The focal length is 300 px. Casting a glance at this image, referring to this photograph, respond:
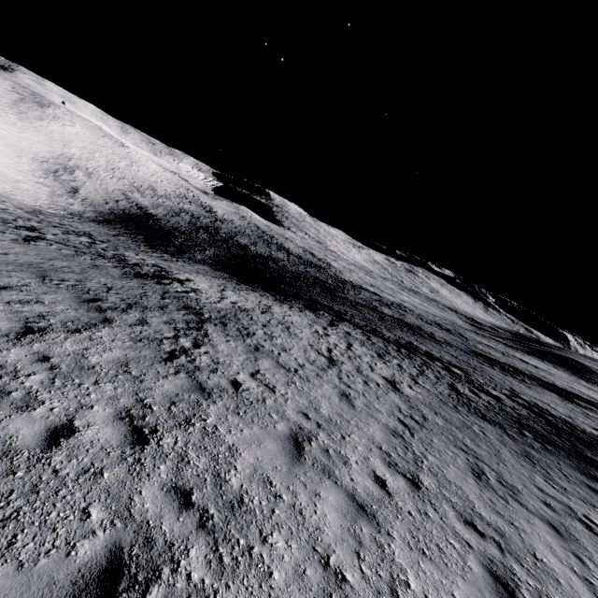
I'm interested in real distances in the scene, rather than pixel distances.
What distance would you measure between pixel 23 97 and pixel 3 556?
114069mm

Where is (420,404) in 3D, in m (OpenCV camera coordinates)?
(5.19, 4.51, 12.84)

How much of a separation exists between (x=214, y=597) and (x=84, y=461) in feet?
7.83

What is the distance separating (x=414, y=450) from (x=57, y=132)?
10488 centimetres

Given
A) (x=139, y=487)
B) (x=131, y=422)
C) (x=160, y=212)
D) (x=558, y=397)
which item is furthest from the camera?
(x=160, y=212)

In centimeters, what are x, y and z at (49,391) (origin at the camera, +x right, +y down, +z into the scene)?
(-420, 155, 503)

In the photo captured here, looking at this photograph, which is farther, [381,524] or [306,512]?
[381,524]

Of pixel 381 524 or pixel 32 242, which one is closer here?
pixel 381 524

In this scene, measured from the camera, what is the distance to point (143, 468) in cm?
427

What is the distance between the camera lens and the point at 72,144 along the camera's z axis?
77562mm

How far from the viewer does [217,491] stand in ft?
14.4

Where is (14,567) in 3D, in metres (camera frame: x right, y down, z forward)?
(-2.57, 2.42, 2.70)

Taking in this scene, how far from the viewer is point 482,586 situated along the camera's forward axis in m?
4.70

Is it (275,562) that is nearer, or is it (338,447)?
(275,562)

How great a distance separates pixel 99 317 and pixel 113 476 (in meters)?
6.25

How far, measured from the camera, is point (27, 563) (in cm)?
276

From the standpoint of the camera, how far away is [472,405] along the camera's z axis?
15750mm

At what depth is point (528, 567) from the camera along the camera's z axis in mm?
5543

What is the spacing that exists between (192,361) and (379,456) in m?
5.48

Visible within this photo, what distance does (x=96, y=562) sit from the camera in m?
2.98

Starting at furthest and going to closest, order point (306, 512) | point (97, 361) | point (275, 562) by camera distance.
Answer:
point (97, 361), point (306, 512), point (275, 562)

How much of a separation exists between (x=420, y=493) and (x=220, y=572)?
4.85m

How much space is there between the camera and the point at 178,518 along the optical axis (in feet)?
12.3
